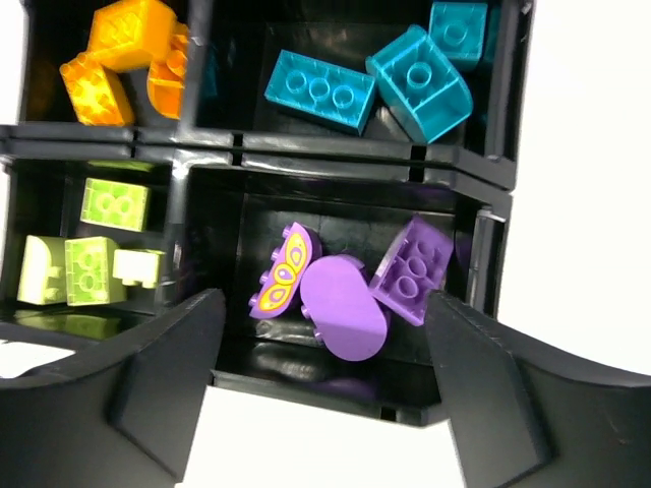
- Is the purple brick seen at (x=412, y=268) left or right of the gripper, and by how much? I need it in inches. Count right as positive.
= 2.1
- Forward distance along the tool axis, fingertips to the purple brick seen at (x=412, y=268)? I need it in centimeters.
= 6.1
